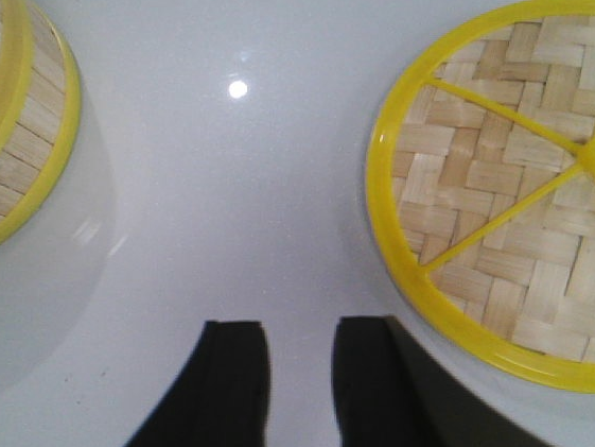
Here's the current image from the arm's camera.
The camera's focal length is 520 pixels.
- In this picture, how far from the camera is the surface at (574,73)?
- 283 mm.
- What is the direct line distance between the surface at (363,350) and the surface at (539,57)?
- 252 mm.
- Where along the depth axis is the surface at (118,251), counting from the camera?
- 325 mm.
- what depth is the surface at (539,57) at
- 292 mm.
- Camera distance of the surface at (33,400)?
- 307 mm.
